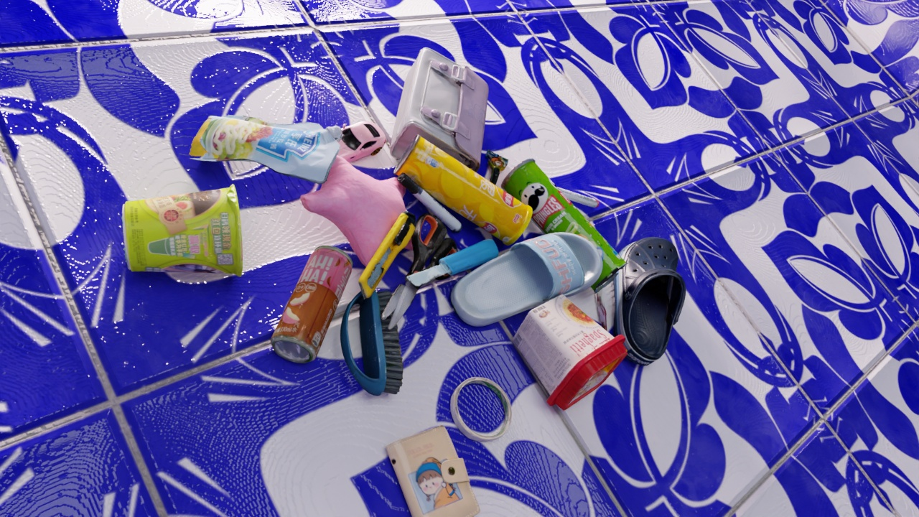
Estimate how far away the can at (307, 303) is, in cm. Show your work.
Opposite edges: (337, 247), (288, 360)
Real size parallel to the image plane ≈ 15.3 cm
Apparent size = sqrt((337 - 288)^2 + (360 - 247)^2) = 123 px
Focal length ≈ 660 px
Distance = focal length * real size / apparent size = 660 * 15.3 / 123 = 82.1 cm
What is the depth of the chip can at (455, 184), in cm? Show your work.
Opposite edges: (406, 154), (524, 230)
Real size parallel to the image plane ≈ 21.6 cm
Apparent size = sqrt((524 - 406)^2 + (230 - 154)^2) = 140 px
Distance = focal length * real size / apparent size = 660 * 21.6 / 140 = 101.8 cm
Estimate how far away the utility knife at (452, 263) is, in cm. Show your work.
Opposite edges: (410, 283), (496, 246)
Real size parallel to the image plane ≈ 13.3 cm
Apparent size = sqrt((496 - 410)^2 + (283 - 246)^2) = 94 px
Distance = focal length * real size / apparent size = 660 * 13.3 / 94 = 93.4 cm
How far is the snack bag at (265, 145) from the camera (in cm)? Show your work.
Opposite edges: (199, 129), (336, 156)
Real size parallel to the image plane ≈ 18.7 cm
Apparent size = sqrt((336 - 199)^2 + (156 - 129)^2) = 140 px
Distance = focal length * real size / apparent size = 660 * 18.7 / 140 = 88.2 cm
